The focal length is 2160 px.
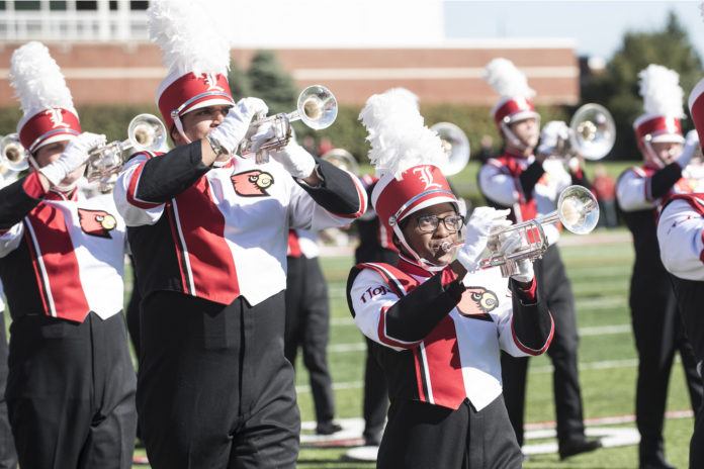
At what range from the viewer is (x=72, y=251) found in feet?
29.9

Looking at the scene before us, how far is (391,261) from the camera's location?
14.6m

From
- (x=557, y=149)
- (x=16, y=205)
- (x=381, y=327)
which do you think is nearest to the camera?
(x=381, y=327)

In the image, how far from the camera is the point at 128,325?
14.3 meters

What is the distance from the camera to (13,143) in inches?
459

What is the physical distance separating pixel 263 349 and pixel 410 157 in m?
0.90

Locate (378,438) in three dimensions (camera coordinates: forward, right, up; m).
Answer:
(13.92, 0.17, -1.31)

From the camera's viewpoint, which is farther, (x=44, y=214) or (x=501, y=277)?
(x=44, y=214)

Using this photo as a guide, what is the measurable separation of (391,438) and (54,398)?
2.41 metres

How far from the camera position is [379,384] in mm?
13977

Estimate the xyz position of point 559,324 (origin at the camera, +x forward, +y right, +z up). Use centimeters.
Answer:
(1324, 128, -56)

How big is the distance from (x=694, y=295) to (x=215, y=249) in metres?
1.78

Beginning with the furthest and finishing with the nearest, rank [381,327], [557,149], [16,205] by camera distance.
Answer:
[557,149] > [16,205] > [381,327]

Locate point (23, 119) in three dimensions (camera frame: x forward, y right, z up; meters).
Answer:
(10.06, -1.53, 0.54)

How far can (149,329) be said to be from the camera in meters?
7.63

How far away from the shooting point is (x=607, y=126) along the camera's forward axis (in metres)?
15.1

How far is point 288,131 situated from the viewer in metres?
7.30

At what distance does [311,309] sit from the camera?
1595 centimetres

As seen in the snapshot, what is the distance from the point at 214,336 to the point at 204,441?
0.36 m

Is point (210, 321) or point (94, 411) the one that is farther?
point (94, 411)

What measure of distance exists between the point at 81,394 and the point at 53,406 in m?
0.13

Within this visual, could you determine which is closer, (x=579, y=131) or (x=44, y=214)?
(x=44, y=214)

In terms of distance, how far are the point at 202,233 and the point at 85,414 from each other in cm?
175
